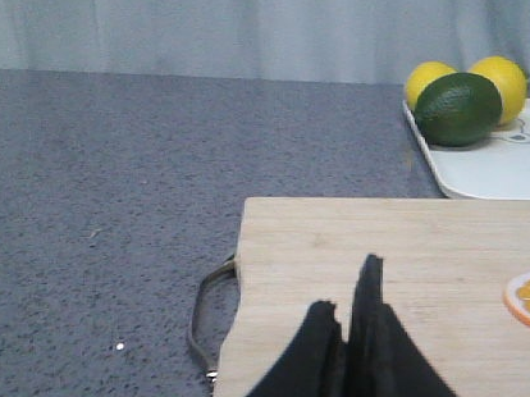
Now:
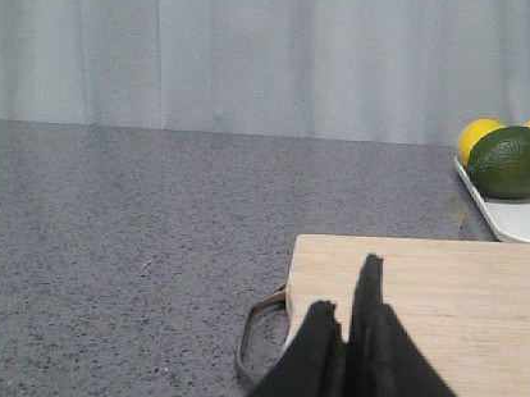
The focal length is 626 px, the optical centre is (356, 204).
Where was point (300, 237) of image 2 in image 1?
[249, 200]
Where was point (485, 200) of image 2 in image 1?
[432, 149]
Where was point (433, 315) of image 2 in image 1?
hidden
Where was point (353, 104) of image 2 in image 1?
[302, 43]
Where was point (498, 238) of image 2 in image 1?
[443, 193]
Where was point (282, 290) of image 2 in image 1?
[232, 259]
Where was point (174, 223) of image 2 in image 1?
[121, 184]
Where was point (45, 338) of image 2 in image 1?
out of view
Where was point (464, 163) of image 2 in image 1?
[411, 109]
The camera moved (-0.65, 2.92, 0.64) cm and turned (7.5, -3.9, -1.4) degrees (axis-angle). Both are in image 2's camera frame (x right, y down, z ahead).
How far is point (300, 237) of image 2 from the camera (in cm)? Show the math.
In image 1: (249, 200)
Lens distortion: small
Corrected for the turn = (249, 200) rotated by (-7.5, 3.9, 1.4) degrees = (291, 280)
Shift in y = 280 - 237 = 43 px
Pixels from centre = 280 - 204 = 76 px
Depth = (focal length * move down - pixels from centre * move ahead) / shift = (626 * 2.92 - 76 * 0.64) / 43 = (1827.92 - 48.64) / 43 = 1779.28 / 43 = 41.4 cm
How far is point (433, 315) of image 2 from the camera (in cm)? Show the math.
In image 1: hidden, so can't triangulate
Estimated depth ~ 32.5 cm
